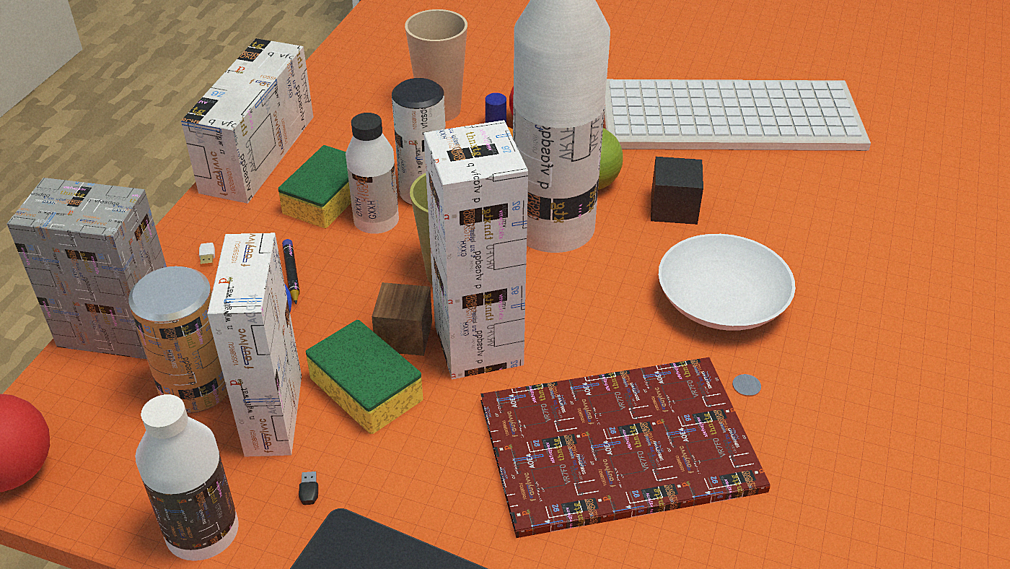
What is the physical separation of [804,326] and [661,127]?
0.32 m

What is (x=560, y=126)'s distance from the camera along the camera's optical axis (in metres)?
1.00

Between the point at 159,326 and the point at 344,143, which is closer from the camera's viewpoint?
the point at 159,326

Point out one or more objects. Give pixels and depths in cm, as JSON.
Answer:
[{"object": "bottle", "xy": [185, 481], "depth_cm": 78.0}, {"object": "keyboard", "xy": [734, 115], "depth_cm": 126.5}]

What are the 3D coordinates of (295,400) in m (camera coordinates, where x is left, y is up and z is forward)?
(0.184, -0.102, 0.947)

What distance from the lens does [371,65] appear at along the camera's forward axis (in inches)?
54.07

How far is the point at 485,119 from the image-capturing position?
4.142 feet

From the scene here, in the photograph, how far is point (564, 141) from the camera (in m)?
1.02

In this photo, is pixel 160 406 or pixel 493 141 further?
pixel 493 141

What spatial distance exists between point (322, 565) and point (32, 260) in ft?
1.22

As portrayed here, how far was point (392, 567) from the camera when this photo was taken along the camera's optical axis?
2.729 ft

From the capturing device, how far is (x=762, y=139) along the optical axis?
4.050ft

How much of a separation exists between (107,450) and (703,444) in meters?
0.51

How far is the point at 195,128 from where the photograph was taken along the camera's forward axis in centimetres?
111.6

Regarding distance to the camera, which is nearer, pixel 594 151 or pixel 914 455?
pixel 914 455

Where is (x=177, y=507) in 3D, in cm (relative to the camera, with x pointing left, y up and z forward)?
(24.2, -16.4, 79.7)

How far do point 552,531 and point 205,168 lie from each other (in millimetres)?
559

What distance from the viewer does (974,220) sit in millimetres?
1152
